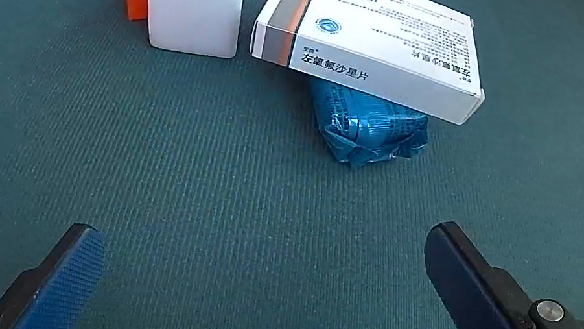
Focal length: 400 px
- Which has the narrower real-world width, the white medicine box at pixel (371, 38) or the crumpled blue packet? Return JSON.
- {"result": "crumpled blue packet"}
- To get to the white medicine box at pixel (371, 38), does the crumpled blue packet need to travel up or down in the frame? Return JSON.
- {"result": "up"}
